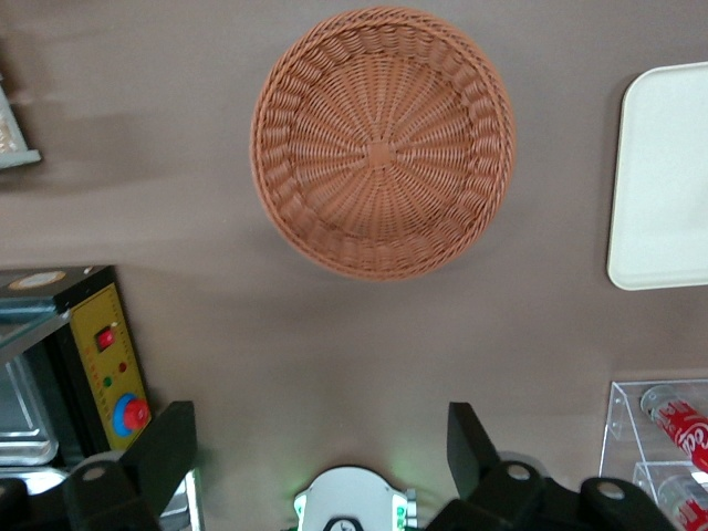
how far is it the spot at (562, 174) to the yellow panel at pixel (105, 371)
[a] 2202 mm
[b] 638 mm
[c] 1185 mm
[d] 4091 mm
b

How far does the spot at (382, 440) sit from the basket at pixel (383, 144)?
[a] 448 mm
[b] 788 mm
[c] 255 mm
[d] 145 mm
a

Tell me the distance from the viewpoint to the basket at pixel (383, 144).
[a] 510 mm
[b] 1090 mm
a

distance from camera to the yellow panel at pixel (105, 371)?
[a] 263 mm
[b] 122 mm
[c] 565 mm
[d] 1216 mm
c

